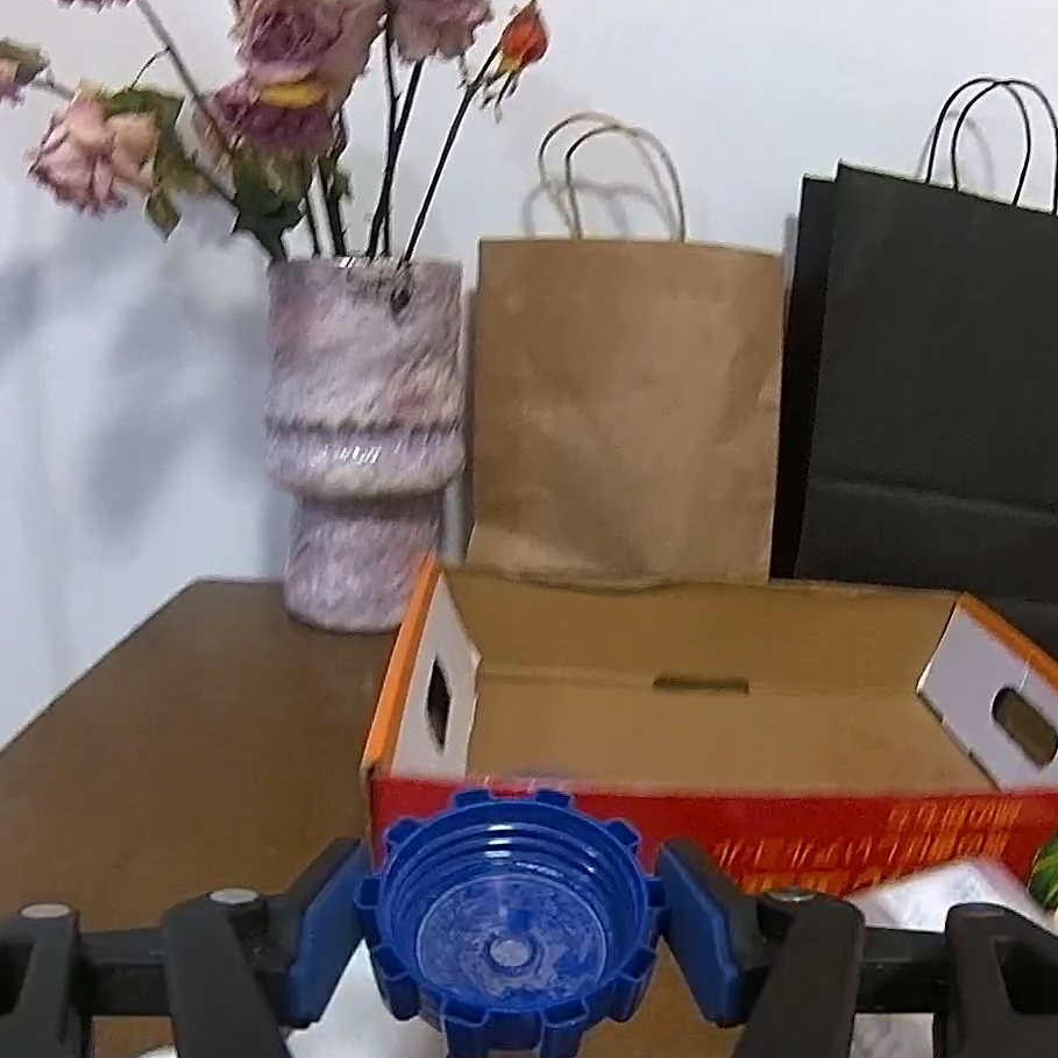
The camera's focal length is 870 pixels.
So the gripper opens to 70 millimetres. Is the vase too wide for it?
yes

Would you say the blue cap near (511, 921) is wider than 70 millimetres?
no

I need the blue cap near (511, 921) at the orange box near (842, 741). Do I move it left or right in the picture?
right

